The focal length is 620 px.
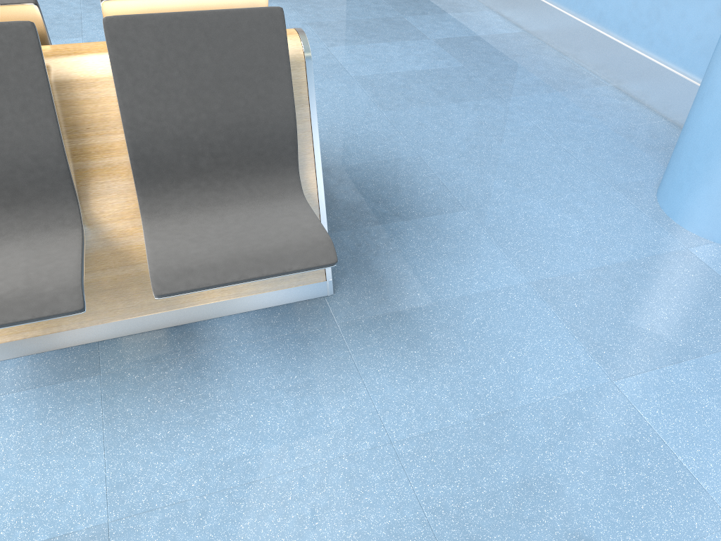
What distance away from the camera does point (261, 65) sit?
5.92 feet

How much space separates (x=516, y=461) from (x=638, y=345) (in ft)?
2.20

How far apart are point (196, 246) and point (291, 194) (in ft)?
1.25

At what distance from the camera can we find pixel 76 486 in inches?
61.9

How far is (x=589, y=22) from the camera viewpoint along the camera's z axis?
154 inches

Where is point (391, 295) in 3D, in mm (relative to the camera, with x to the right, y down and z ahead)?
(108, 88, 2193)

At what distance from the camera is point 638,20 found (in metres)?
3.55

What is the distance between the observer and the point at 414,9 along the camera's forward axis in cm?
477

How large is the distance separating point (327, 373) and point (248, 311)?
0.38 meters

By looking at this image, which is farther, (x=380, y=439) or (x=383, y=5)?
(x=383, y=5)

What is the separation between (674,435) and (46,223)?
6.16 ft

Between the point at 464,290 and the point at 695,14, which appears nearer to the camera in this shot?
the point at 464,290

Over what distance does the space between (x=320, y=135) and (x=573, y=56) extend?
2001mm

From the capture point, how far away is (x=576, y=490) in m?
1.63

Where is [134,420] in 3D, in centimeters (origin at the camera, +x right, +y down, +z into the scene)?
(-63, 42, 173)

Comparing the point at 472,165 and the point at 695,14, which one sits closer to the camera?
the point at 472,165

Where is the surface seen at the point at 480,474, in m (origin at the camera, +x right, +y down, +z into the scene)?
(0.32, 0.54, 1.65)

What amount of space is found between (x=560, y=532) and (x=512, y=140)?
82.6 inches

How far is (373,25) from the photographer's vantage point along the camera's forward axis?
4.44 meters

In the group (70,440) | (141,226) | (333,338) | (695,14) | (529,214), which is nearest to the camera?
(70,440)

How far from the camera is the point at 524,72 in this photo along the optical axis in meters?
3.87

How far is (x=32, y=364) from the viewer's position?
1.87 m

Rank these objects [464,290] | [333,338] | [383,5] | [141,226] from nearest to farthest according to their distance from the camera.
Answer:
1. [141,226]
2. [333,338]
3. [464,290]
4. [383,5]
